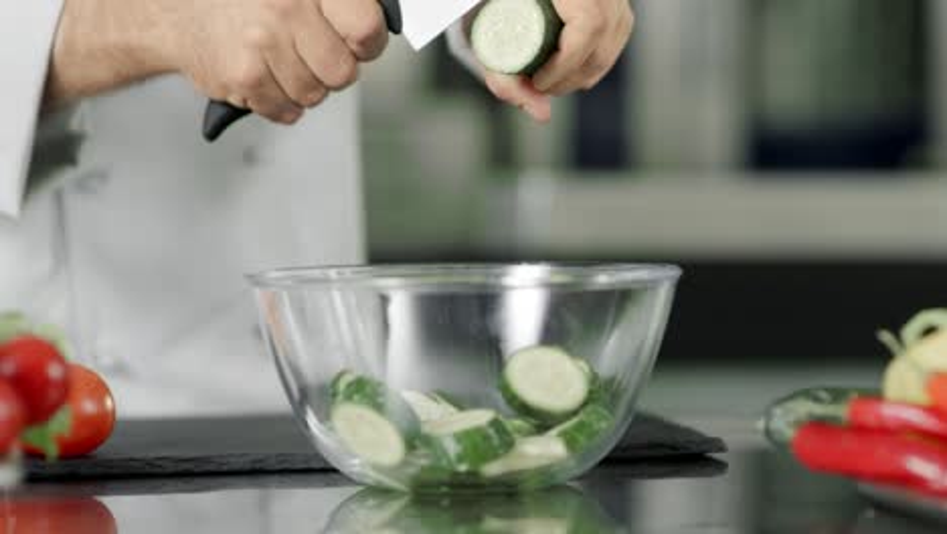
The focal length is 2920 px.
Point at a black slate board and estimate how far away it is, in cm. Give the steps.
Position in the image: (288, 446)
Edges: (27, 464), (719, 439)
Apparent size = √((719 − 27)² + (464 − 439)²) = 692 px
Actual size ≈ 38.5 cm
Depth = focal length × actual size / apparent size = 2920 × 38.5 / 692 = 162.5 cm
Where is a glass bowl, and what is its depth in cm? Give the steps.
Position in the image: (464, 369)
Edges: (278, 369), (654, 361)
Apparent size = √((654 − 278)² + (369 − 361)²) = 376 px
Actual size ≈ 18.9 cm
Depth = focal length × actual size / apparent size = 2920 × 18.9 / 376 = 146.8 cm
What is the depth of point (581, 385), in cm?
147.3
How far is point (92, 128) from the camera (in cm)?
214.4
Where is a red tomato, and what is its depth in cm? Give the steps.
Position in the image: (85, 413)
Edges: (73, 456), (96, 375)
Apparent size = √((96 − 73)² + (456 − 375)²) = 84 px
Actual size ≈ 4.6 cm
Depth = focal length × actual size / apparent size = 2920 × 4.6 / 84 = 159.9 cm
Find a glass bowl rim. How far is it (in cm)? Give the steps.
Position in the image: (470, 274)
Edges: (247, 278), (680, 274)
Apparent size = √((680 − 247)² + (278 − 274)²) = 433 px
Actual size ≈ 22.4 cm
Depth = focal length × actual size / apparent size = 2920 × 22.4 / 433 = 151.1 cm
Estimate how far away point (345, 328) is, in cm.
147.1
